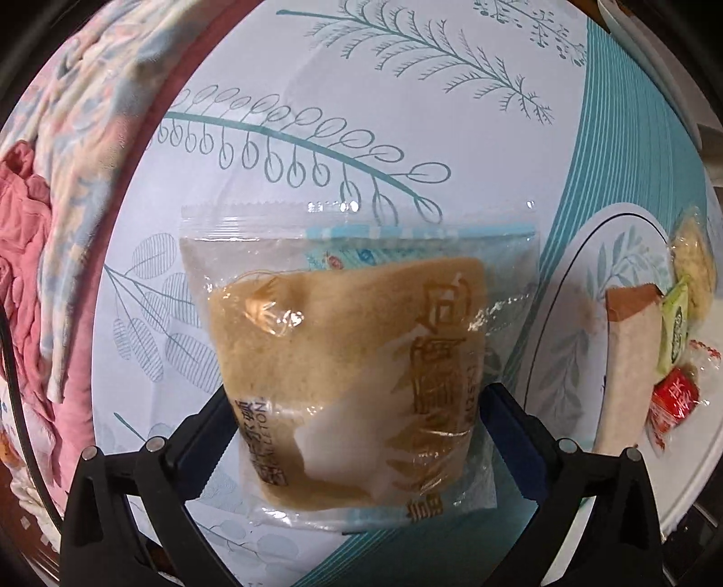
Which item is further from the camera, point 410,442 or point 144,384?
point 144,384

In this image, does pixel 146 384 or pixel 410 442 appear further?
pixel 146 384

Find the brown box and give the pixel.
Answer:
(625,361)

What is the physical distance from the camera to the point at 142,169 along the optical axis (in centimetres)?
8.9

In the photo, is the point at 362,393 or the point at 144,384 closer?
the point at 362,393

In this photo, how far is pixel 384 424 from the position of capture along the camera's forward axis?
75mm

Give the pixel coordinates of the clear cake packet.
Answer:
[353, 356]

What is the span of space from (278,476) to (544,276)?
0.126 meters

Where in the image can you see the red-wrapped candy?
(675,399)

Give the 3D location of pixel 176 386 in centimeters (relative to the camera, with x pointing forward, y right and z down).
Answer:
(10.2, -8.3, 3.6)

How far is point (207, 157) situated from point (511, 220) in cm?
12.3

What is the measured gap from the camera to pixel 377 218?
92mm

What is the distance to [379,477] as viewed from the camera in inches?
3.15

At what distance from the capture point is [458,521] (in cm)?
11.2

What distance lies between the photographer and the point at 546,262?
0.093 m

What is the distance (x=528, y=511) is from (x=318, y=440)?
0.492 feet

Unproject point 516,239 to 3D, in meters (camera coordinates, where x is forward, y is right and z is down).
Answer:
(0.092, 0.060, -0.026)

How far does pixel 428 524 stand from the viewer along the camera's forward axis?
0.112m

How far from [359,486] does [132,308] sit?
0.405 feet

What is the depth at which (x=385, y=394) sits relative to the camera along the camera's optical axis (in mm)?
73
